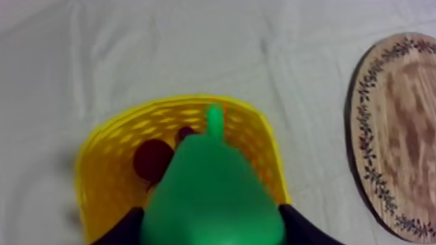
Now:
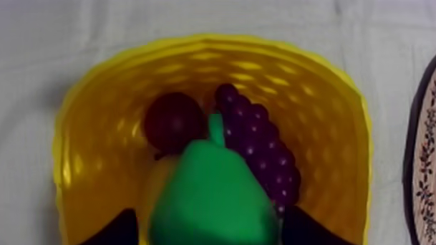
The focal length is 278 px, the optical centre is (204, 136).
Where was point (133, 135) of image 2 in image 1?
[128, 174]
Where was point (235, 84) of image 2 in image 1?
[190, 126]
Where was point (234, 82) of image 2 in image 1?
[188, 124]
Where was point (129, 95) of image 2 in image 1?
[119, 146]
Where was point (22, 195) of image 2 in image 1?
[51, 236]
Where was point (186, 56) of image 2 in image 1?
[148, 114]
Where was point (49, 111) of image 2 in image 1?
[64, 168]
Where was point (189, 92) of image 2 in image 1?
[160, 137]
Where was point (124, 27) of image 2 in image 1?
[110, 99]
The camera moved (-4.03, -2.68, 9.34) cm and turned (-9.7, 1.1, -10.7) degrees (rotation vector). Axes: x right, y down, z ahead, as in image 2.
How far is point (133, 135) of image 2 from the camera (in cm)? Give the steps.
Same point in image 1: (128, 174)
Lens distortion: small
With the camera's turn undone = (128, 174) rotated by (9.7, -1.1, 10.7) degrees = (121, 112)
Parallax in y = 112 - 135 = -23 px
Pixels from centre = 112 - 136 = -24 px
Depth = (focal length * move down - pixels from centre * move ahead) / parallax = (278 * (-2.68) - (-24) * 9.34) / (-23) = (-745.04 - (-224.16)) / (-23) = -520.88 / (-23) = 22.6 cm
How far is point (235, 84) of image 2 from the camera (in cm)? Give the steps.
Same point in image 1: (190, 126)
Lens distortion: small
With the camera's turn undone = (190, 126) rotated by (9.7, -1.1, 10.7) degrees = (191, 75)
Parallax in x = 191 - 235 = -44 px
Pixels from centre = 191 - 204 = -13 px
Depth = (focal length * move right - pixels from centre * move ahead) / parallax = (278 * (-4.03) - (-13) * 9.34) / (-44) = (-1120.34 - (-121.42)) / (-44) = -998.92 / (-44) = 22.7 cm
